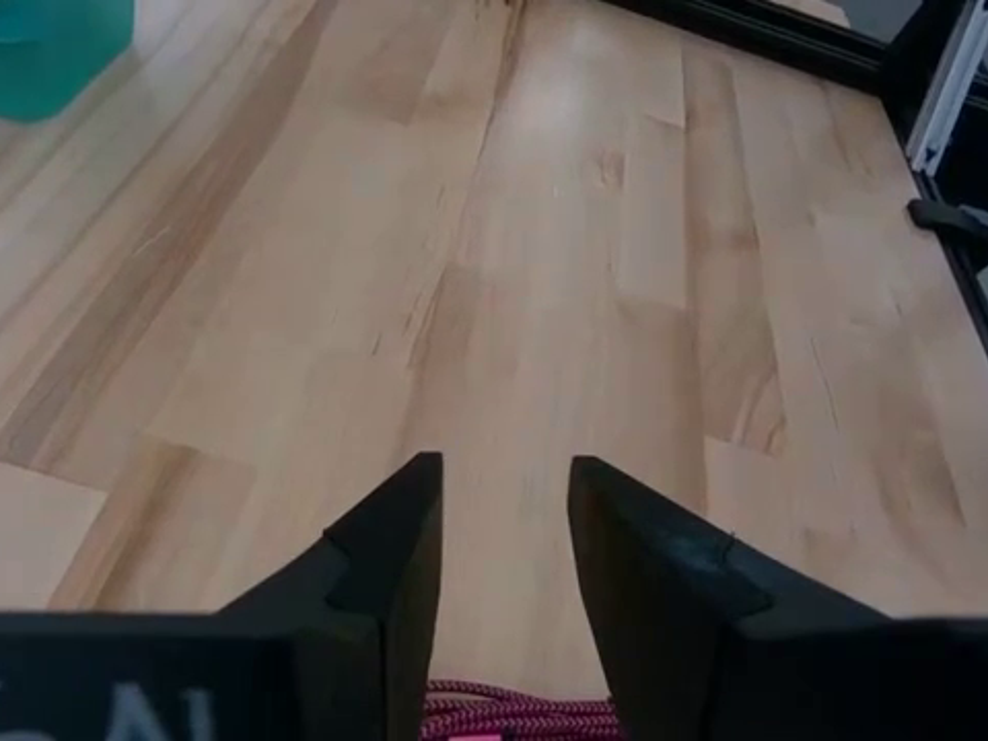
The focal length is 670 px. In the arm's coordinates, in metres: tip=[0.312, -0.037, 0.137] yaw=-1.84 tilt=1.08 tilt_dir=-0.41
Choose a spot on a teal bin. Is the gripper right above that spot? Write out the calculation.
Teal bin: pixel (1, 58)
Going straight down, the gripper lands at: (378, 718)
Offset right in the picture ~ -0.202 m
Offset up in the picture ~ 0.251 m
Picture right, in the arm's axes = (cos(yaw), sin(yaw)) = (cos(-1.84), sin(-1.84)) = (-0.266, -0.964)
Picture up, in the arm's axes = (-sin(yaw), cos(yaw)) = (0.964, -0.266)
Move = offset right * picture right + offset up * picture up = -0.202 * (-0.266, -0.964) + 0.251 * (0.964, -0.266) = (0.296, 0.128) m
Target = tip + move = (0.312, -0.037) + (0.296, 0.128) = (0.608, 0.091) m
Length of the move = sqrt(0.296**2 + 0.128**2) = 0.322 m
Lined up (within 0.02 m)? 0.322 >= 0.02, so no
